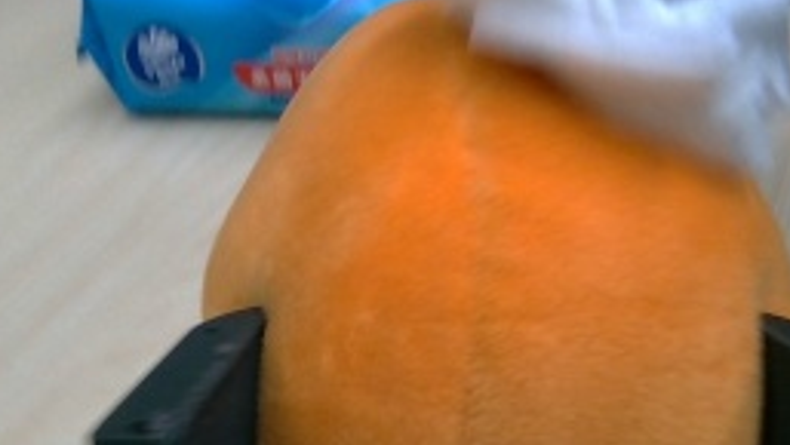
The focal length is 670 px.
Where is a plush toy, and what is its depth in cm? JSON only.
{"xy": [514, 268], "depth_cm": 6.8}
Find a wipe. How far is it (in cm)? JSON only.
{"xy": [671, 56], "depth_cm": 7.5}
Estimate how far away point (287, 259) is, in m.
0.08
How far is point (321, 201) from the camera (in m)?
0.08
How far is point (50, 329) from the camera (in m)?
0.23
